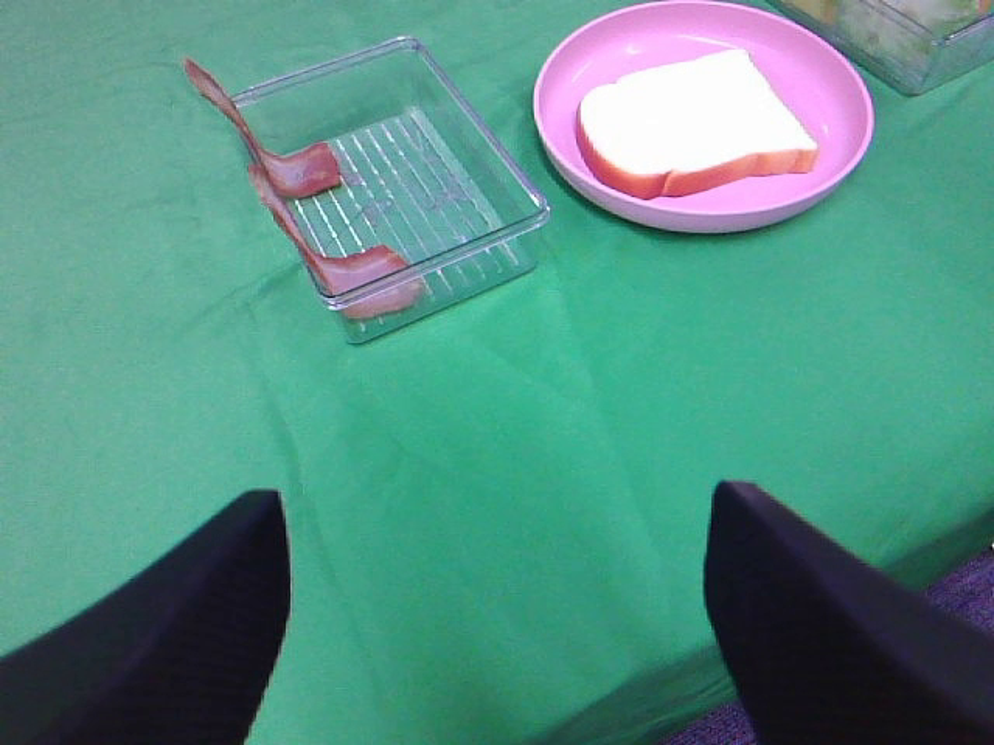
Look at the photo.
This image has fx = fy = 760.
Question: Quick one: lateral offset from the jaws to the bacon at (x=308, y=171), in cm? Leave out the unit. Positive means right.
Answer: -11.6

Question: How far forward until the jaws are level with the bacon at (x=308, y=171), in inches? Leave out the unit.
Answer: 16.2

